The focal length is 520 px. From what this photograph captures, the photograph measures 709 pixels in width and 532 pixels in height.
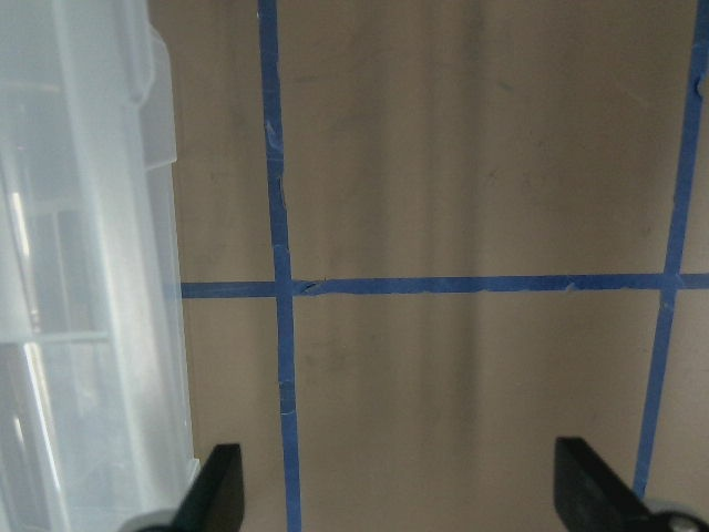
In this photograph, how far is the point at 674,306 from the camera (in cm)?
31.8

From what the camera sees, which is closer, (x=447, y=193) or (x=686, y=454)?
(x=447, y=193)

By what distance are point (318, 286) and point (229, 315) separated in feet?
0.188

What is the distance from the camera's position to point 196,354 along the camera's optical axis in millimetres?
321

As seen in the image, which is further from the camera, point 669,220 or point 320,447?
point 320,447

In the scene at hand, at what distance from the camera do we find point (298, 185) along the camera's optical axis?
29.7cm

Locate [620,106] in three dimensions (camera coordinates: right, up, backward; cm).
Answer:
(14.8, 8.9, -28.8)

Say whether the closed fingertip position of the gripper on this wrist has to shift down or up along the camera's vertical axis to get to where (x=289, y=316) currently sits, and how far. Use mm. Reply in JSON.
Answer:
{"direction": "up", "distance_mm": 27}

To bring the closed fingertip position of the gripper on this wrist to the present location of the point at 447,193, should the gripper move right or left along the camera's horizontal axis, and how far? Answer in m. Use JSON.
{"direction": "right", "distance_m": 0.041}

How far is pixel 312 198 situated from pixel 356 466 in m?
0.179

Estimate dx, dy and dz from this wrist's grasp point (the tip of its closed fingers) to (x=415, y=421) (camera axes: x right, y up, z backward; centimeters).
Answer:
(2.7, -4.4, -17.5)

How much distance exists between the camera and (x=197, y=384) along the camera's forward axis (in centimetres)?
32.6

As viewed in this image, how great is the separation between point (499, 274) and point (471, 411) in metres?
0.093

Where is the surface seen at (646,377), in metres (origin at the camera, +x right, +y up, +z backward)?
(0.186, -0.071, -0.330)

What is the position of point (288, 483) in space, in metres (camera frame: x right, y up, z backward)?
(-0.046, -0.146, -0.345)

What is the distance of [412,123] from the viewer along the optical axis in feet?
0.948

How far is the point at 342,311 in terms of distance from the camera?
0.316 metres

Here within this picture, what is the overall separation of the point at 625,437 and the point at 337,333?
0.204 m

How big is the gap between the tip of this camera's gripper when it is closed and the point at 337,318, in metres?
0.161

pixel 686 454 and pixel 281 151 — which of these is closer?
pixel 281 151

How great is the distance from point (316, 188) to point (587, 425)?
0.233 m

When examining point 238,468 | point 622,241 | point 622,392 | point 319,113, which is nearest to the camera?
point 238,468

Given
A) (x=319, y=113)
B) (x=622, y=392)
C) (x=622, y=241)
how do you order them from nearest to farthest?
(x=319, y=113) < (x=622, y=241) < (x=622, y=392)

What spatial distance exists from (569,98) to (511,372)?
0.168 metres

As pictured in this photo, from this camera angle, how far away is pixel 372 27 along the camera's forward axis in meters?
0.276

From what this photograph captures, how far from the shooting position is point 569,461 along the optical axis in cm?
13.4

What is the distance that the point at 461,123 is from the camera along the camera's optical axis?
289mm
